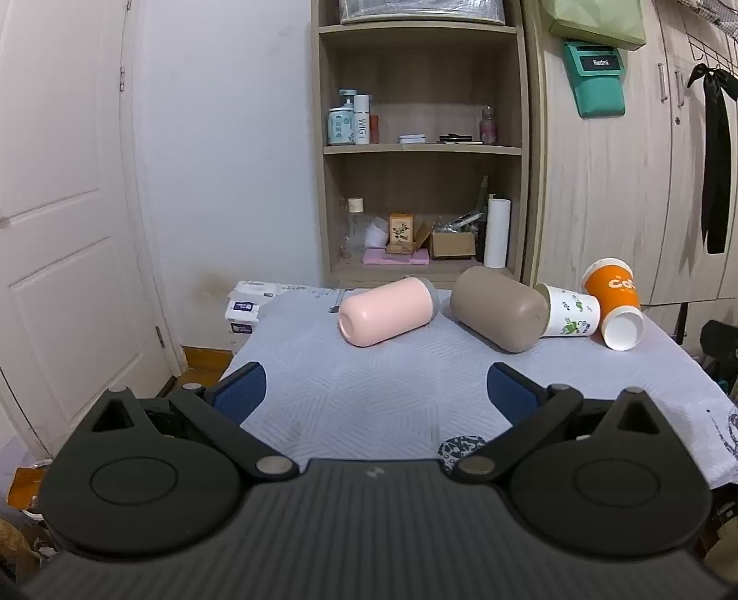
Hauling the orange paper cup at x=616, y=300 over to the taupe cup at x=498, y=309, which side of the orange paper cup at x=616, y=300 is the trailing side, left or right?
right
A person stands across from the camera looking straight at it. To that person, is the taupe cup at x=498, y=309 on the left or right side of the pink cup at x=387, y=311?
left
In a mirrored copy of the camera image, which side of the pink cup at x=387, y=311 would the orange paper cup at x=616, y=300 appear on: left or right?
left
